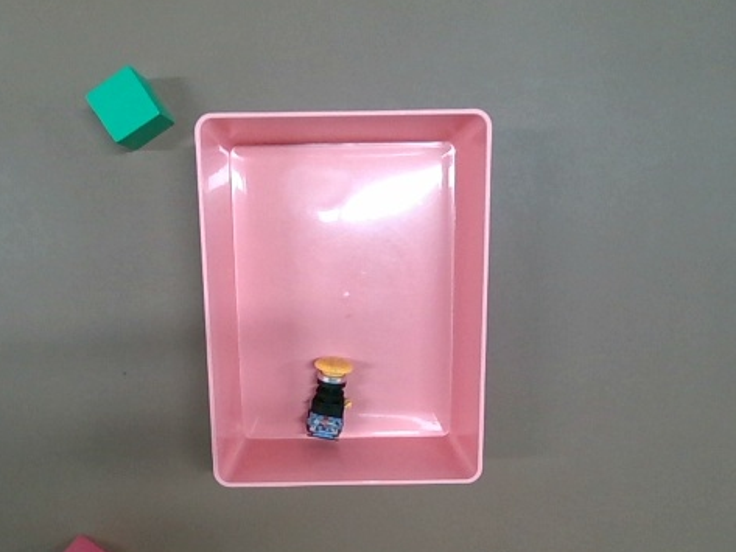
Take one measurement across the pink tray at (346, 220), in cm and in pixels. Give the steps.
True span ≈ 24.6 cm
Edges: (205, 300), (487, 296)
Span in pixels = sqrt((487 - 205)^2 + (300 - 296)^2) = 282 px
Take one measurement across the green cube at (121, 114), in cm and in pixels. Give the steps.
True span ≈ 5.3 cm
Edges: (104, 126), (153, 93)
Span in pixels = sqrt((153 - 104)^2 + (126 - 93)^2) = 59 px
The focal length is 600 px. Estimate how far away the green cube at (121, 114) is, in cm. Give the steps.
Distance = focal length * true span / span in pixels = 600 * 5.3 / 59 = 53.9 cm
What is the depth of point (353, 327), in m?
0.615
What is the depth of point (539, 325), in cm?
61.4
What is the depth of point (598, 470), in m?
0.645
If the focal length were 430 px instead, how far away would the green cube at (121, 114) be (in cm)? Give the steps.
Distance = focal length * true span / span in pixels = 430 * 5.3 / 59 = 38.6 cm
